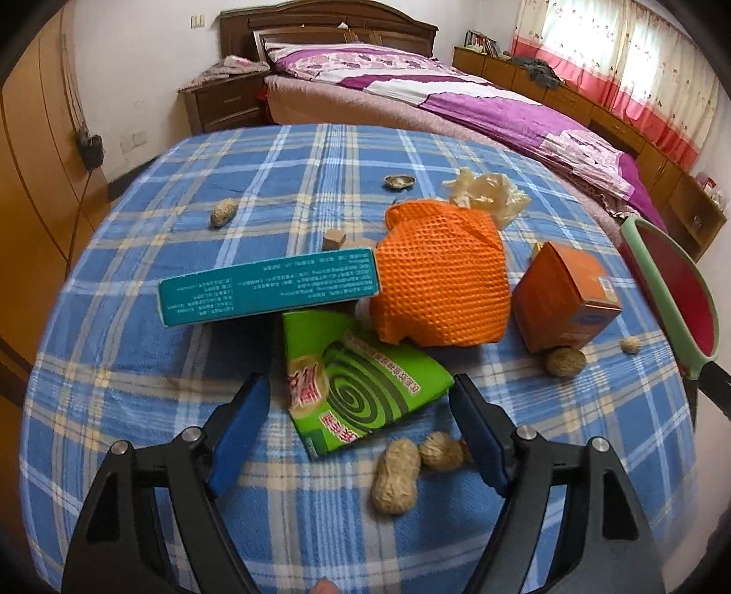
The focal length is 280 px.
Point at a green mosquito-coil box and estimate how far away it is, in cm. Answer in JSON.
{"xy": [361, 393], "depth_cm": 11.2}
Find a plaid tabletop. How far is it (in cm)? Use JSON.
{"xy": [137, 365], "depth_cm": 11.5}
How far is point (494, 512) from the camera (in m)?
0.090
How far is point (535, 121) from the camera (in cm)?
81.5
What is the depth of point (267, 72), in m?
1.118
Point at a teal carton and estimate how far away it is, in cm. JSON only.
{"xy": [269, 288], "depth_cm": 9.9}
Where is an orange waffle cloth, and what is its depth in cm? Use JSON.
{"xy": [443, 288], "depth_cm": 11.6}
